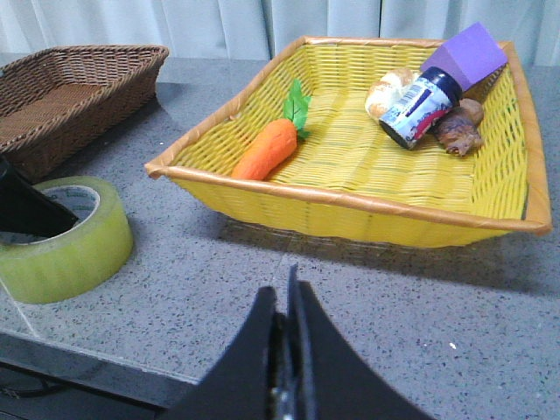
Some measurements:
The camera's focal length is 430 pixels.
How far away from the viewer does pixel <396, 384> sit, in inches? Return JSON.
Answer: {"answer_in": 10}
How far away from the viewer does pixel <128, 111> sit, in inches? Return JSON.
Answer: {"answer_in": 24}
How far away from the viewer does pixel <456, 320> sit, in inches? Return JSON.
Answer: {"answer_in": 12}
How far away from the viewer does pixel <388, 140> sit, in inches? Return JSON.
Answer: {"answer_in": 20}
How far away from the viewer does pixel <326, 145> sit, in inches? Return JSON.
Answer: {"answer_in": 20}
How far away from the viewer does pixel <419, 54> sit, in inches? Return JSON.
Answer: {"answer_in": 23}
